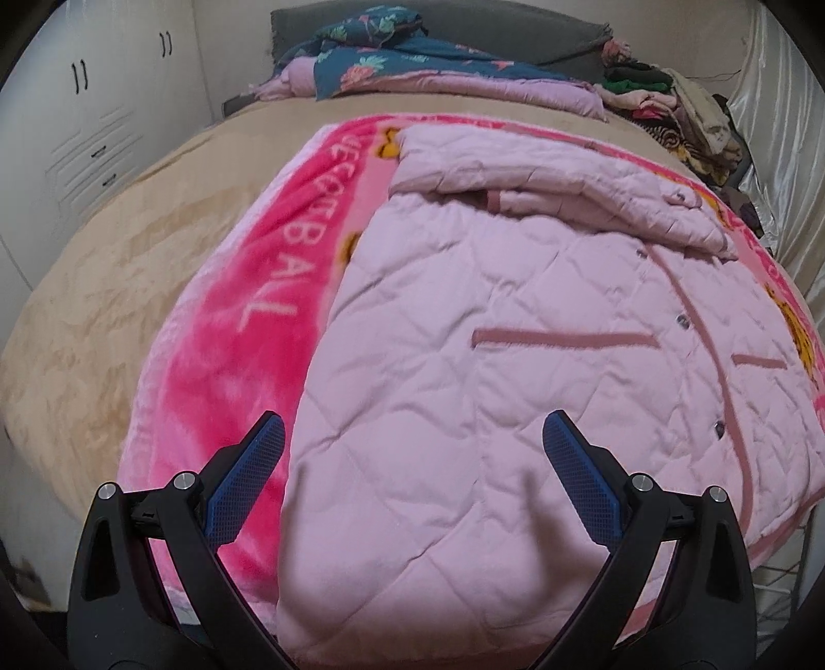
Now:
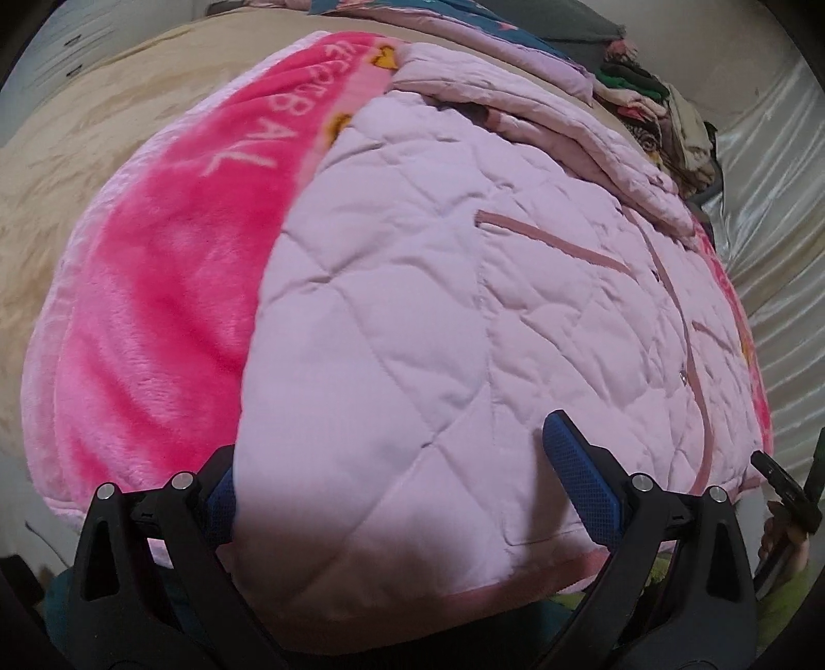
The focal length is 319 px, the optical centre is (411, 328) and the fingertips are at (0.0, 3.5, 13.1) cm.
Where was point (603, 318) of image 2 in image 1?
[607, 411]
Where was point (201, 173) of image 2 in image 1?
[236, 329]
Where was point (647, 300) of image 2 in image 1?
[666, 365]
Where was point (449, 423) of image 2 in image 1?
[437, 539]
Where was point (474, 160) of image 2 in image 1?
[474, 263]
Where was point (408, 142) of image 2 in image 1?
[405, 268]
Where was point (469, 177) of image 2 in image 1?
[467, 290]
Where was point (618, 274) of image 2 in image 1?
[629, 351]
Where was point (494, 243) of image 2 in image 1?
[488, 363]
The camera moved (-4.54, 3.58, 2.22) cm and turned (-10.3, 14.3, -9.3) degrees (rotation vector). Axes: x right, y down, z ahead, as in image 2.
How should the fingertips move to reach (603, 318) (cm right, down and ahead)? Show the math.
In image 1: (607, 411)
Lens distortion: large, but it mostly cancels out here
Corrected for the turn = (607, 411) rotated by (10.3, -14.3, 9.3) degrees = (497, 367)
Parallax in x = 497 - 603 = -106 px
Pixels from centre = 497 - 411 = 86 px
Depth = (focal length × move right - pixels from centre × move ahead) / parallax = (319 × (-4.54) - 86 × 2.22) / (-106) = (-1448.26 - 190.92) / (-106) = -1639.18 / (-106) = 15.5 cm
Right of the camera ≈ 10.7 cm
Down from the camera ≈ -0.5 cm
Offset = (right, down, depth) - fingertips = (10.7, -0.5, 15.5) - (0.0, 3.5, 13.1) = (10.7, -4.0, 2.4) cm
Between the fingers? no
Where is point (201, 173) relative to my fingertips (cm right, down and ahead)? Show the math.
In image 1: (236, 329)
Lens distortion: too large to triangulate
Depth by eye ≈ 15.0 cm
Right of the camera ≈ -13.2 cm
Down from the camera ≈ -9.7 cm
Offset = (right, down, depth) - fingertips = (-13.2, -9.7, 15.0) - (0.0, 3.5, 13.1) = (-13.2, -13.2, 1.9) cm
Between the fingers? no
